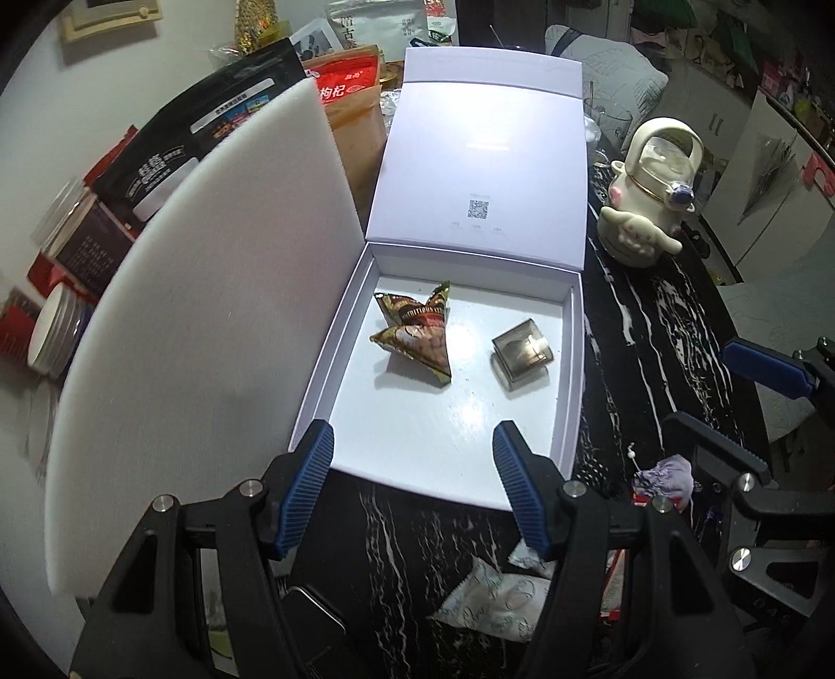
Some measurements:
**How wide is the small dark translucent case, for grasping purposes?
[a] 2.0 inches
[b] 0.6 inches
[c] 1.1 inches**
a

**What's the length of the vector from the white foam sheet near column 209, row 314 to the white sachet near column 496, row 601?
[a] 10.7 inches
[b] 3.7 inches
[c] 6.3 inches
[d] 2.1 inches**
a

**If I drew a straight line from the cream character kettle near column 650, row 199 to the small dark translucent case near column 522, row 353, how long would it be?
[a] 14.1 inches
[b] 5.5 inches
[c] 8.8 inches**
c

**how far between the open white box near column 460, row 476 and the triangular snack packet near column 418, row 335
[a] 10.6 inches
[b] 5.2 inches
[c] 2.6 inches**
b

